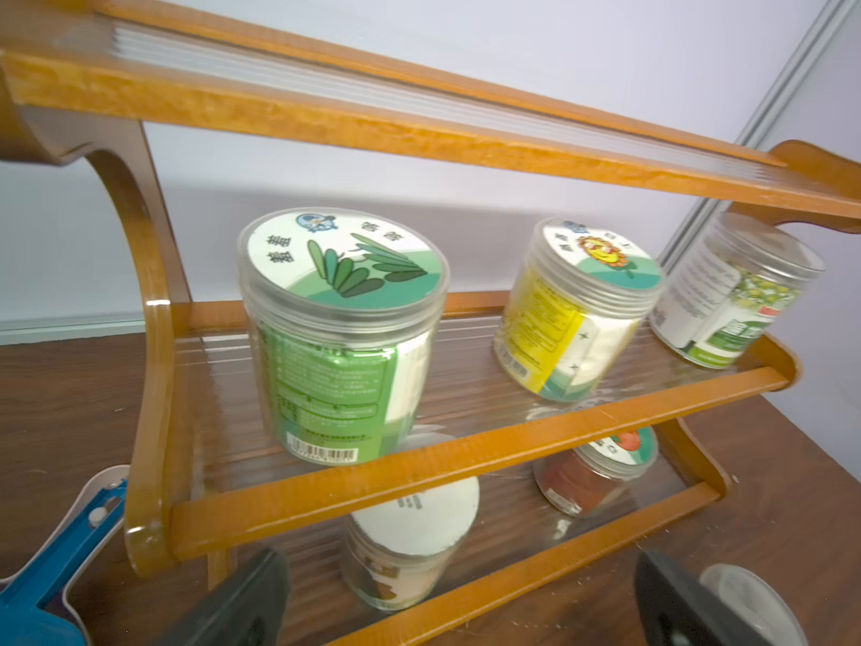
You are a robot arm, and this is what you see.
Measured only along the gripper's pointing direction, how far away from the fingertips is the green-lidded jar at (342, 276) (centimeters)? Roughly is fine. Reply in plain English.
Answer:
8 centimetres ahead.
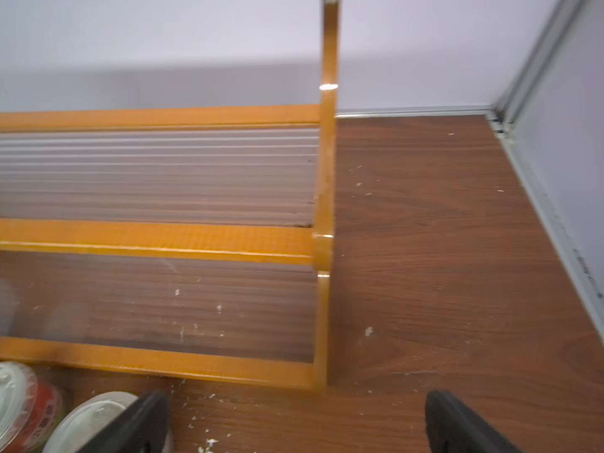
Measured only along the gripper's pointing direction, how far away from the fingertips is the tomato-lid container at (0, 412) (centimeters)? Roughly is fine. Reply in plain English.
Answer:
8 centimetres ahead.
